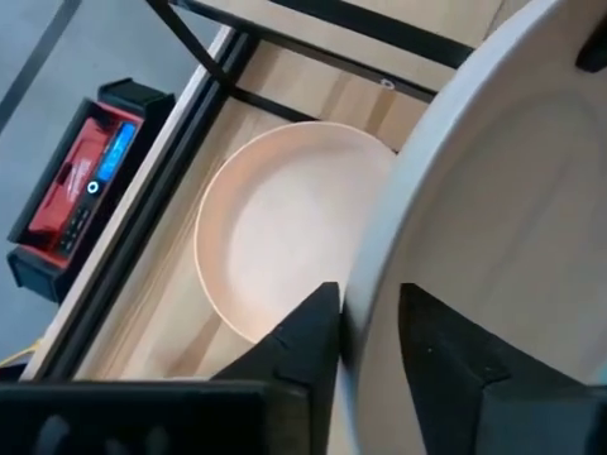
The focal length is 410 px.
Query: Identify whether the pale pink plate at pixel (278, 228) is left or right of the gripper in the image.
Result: Left
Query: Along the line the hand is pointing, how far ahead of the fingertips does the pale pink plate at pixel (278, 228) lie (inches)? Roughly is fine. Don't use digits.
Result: Nine inches
